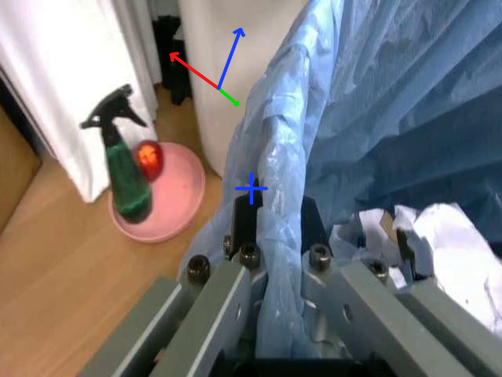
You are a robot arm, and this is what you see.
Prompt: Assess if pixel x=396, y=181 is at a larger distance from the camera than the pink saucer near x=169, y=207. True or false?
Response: false

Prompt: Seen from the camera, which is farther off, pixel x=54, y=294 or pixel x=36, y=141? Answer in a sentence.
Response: Pixel x=36, y=141 is the farther one.

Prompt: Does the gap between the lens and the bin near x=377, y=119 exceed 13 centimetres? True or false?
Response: true

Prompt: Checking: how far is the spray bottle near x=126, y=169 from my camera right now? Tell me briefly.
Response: Roughly 49.1 centimetres.

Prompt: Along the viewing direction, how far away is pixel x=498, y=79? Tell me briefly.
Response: 16.7 centimetres.

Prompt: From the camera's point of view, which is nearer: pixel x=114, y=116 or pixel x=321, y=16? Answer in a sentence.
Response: It looks like pixel x=321, y=16 is nearer.

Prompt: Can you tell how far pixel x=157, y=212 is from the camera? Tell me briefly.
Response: 57.1 centimetres from the camera.

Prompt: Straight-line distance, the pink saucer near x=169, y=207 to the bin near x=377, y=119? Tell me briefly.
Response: Roughly 47.4 centimetres in a straight line.

